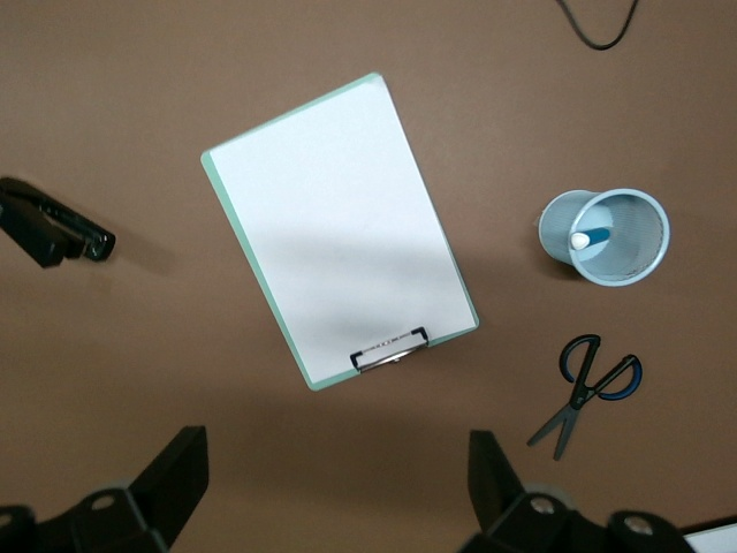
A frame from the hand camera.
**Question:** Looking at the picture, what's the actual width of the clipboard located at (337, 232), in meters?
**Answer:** 0.221 m.

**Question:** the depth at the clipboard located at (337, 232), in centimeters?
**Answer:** 51.2 cm.

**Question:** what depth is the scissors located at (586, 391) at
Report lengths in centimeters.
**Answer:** 52.7 cm.

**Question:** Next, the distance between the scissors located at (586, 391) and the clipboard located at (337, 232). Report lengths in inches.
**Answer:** 13.7 in.

